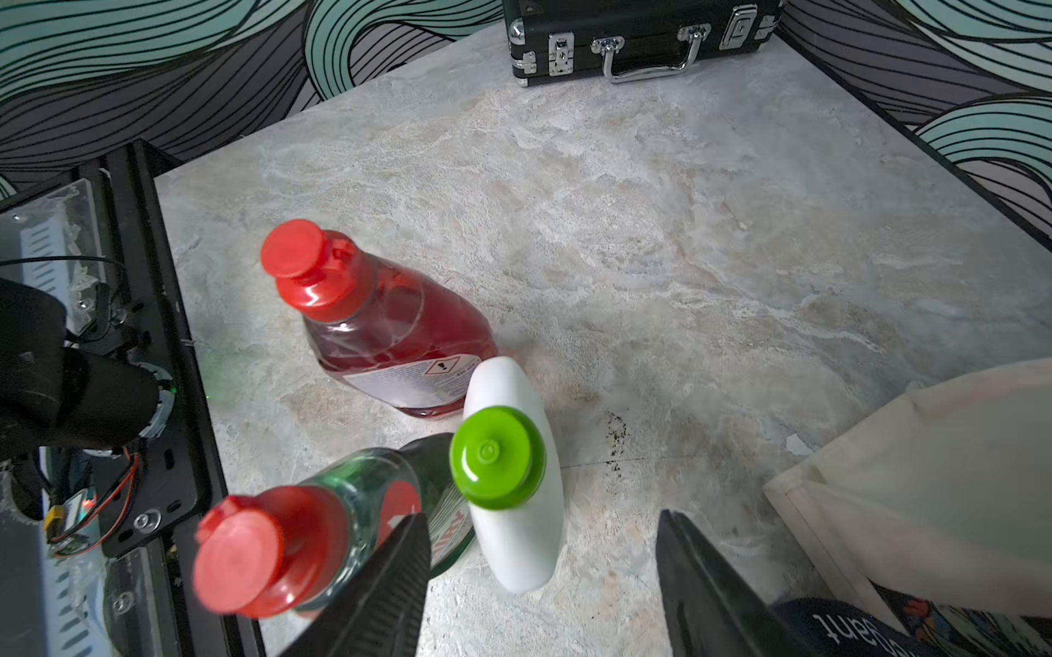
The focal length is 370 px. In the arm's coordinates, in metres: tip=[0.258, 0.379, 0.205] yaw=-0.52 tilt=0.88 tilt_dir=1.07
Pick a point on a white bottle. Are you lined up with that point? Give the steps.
White bottle: at (502, 450)
Spot straight below the gripper: (540, 526)
Gap right in the picture ≈ -0.010 m
Gap up in the picture ≈ 0.020 m
Picture right, in the arm's axes = (cos(yaw), sin(yaw)) = (cos(-0.52), sin(-0.52)) = (0.868, -0.497)
Picture up, in the arm's axes = (-sin(yaw), cos(yaw)) = (0.497, 0.868)
Move = gap right · picture right + gap up · picture up = -0.010 · (0.868, -0.497) + 0.020 · (0.497, 0.868) = (0.001, 0.022) m
Target = tip + move = (0.258, 0.379) + (0.001, 0.022) = (0.259, 0.401) m
Length of the move = √(0.001² + 0.022²) = 0.022 m
Lined up (within 0.02 m)? 0.022 ≥ 0.02, so no
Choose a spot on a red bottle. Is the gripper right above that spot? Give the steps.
Red bottle: at (400, 338)
Spot straight below the gripper: (540, 526)
Gap right in the picture ≈ -0.062 m
Gap up in the picture ≈ 0.067 m
Picture right, in the arm's axes = (cos(yaw), sin(yaw)) = (cos(-0.52), sin(-0.52)) = (0.868, -0.497)
Picture up, in the arm's axes = (-sin(yaw), cos(yaw)) = (0.497, 0.868)
Move = gap right · picture right + gap up · picture up = -0.062 · (0.868, -0.497) + 0.067 · (0.497, 0.868) = (-0.021, 0.089) m
Target = tip + move = (0.258, 0.379) + (-0.021, 0.089) = (0.237, 0.468) m
Length of the move = √((-0.021)² + 0.089²) = 0.091 m
Lined up (within 0.02 m)? 0.091 ≥ 0.02, so no
